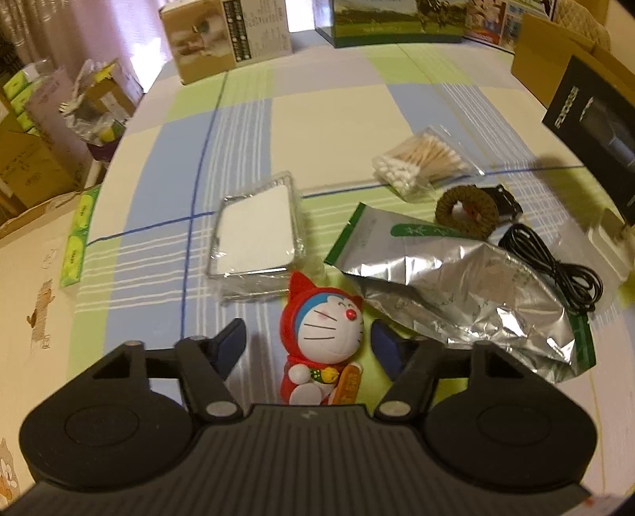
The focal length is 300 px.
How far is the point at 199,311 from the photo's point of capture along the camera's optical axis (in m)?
0.198

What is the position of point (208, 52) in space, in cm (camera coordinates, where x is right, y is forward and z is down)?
(-15.1, 35.1, -30.0)

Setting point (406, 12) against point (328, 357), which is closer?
point (328, 357)

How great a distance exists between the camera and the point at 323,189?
0.245 meters

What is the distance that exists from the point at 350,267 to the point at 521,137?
0.969 ft

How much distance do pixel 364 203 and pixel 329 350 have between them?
5.27 inches

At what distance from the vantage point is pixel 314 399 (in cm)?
13.0

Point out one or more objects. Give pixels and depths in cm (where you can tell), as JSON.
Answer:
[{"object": "clear plastic case", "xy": [258, 234]}, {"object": "crumpled foil pouch", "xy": [457, 278], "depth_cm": 15.1}, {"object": "checked tablecloth", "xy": [337, 119], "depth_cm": 29.5}, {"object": "black cable", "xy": [556, 270]}, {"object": "woven ring", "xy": [466, 210]}]

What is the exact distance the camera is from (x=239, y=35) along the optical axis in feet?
1.130

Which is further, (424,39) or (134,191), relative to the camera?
(424,39)

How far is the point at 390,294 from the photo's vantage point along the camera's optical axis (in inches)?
6.31

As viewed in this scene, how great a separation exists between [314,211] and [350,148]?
0.273 ft

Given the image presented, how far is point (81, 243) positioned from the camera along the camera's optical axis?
1.579 feet

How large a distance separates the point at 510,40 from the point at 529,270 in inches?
23.47

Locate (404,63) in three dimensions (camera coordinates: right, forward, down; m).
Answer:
(0.143, 0.365, -0.286)

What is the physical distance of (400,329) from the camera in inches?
7.03

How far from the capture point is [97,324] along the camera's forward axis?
19.6 centimetres
